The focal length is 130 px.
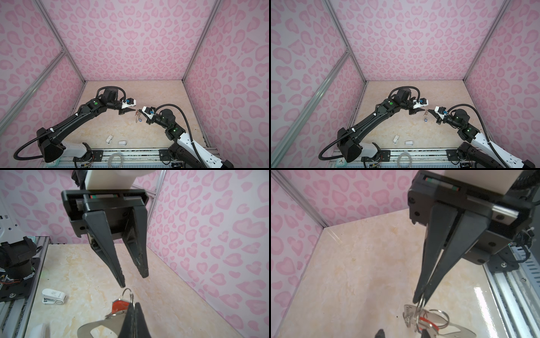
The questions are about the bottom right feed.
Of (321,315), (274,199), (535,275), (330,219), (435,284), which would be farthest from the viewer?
(330,219)

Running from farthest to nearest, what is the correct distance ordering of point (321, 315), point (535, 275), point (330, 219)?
point (330, 219) → point (321, 315) → point (535, 275)

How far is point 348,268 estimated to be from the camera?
0.50m

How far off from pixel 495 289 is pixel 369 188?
2.045ft

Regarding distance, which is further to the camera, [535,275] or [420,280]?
[535,275]

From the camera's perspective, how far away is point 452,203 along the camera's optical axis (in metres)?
0.11

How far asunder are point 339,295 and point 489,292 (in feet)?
1.58

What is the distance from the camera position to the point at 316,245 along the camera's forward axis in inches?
25.09

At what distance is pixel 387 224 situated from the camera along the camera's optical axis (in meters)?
0.60

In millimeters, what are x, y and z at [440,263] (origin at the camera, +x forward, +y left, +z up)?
(102, -28, -7)

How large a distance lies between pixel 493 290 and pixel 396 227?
409mm

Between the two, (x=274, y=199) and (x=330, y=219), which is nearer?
(x=274, y=199)

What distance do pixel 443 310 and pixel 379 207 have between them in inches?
22.41

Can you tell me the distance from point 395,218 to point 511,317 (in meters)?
0.52

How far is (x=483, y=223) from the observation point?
0.329ft

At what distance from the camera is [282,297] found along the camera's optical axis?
48.1 cm

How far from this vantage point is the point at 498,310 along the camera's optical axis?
31.9 cm

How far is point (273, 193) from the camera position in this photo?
1.701 feet

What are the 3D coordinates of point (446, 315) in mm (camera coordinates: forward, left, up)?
(326, -107, -152)

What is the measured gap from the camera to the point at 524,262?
369mm

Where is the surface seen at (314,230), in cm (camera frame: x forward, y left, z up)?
(68.2, 49.4, 11.8)

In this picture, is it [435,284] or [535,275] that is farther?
[535,275]

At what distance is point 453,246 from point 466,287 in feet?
1.03
